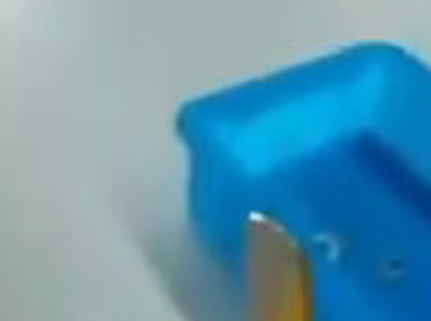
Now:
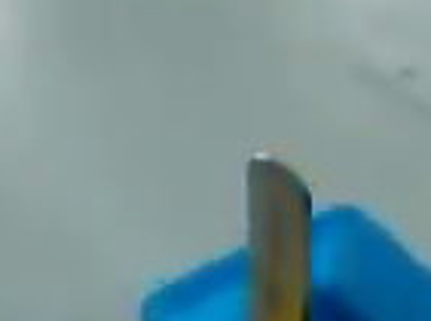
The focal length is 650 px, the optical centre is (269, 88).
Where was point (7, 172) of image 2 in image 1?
[48, 32]
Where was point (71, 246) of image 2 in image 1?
[112, 94]
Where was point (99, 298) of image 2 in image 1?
[139, 141]
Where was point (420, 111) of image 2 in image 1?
out of view
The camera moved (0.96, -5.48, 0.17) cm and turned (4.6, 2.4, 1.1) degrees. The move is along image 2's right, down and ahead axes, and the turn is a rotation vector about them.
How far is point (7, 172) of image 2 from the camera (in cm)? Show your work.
Match in image 1: (48, 32)
Lens distortion: too large to triangulate
Depth ≈ 38.5 cm
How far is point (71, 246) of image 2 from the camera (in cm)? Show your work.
Match in image 1: (112, 94)
Lens distortion: too large to triangulate
Depth ≈ 34.3 cm
